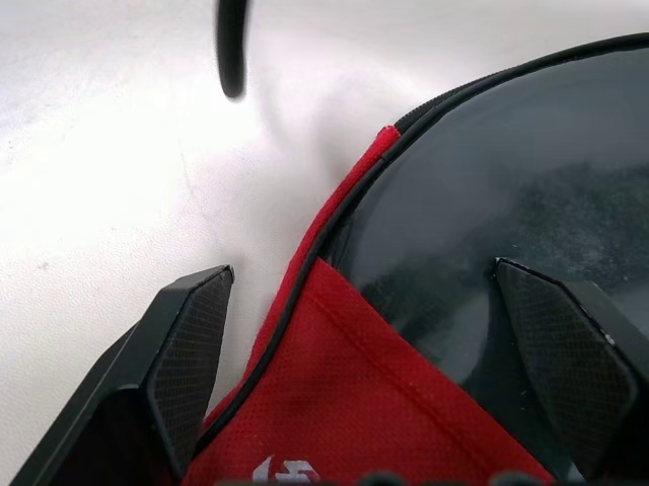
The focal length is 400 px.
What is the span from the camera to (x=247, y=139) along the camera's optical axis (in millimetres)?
138

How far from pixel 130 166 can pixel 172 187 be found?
18mm

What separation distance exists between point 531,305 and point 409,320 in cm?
2.7

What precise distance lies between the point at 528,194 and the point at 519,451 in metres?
0.065

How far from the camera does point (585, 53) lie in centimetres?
12.5

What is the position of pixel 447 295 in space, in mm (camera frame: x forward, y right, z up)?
(100, 32, -13)

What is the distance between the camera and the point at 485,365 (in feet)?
0.315

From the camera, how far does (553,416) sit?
3.04 inches

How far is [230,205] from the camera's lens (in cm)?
12.7

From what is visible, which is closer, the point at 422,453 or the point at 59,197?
the point at 422,453

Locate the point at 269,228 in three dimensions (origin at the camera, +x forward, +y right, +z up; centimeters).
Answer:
(12.3, -1.5, 0.4)

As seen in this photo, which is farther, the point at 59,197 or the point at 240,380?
the point at 59,197

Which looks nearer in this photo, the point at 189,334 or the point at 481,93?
the point at 189,334

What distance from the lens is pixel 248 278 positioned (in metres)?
0.115

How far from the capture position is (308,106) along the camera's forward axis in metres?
0.145

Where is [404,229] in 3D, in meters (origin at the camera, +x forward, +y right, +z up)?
(0.103, 0.022, 0.003)

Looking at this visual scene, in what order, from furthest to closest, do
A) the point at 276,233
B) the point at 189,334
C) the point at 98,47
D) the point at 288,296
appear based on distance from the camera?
the point at 98,47 > the point at 276,233 > the point at 288,296 > the point at 189,334

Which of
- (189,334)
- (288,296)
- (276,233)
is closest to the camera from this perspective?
(189,334)

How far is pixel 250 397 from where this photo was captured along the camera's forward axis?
0.286 feet

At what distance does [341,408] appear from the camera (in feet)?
0.284

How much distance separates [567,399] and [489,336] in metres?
0.025

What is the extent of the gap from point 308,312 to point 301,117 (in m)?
0.079

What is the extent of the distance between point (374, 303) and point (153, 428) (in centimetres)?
5.5
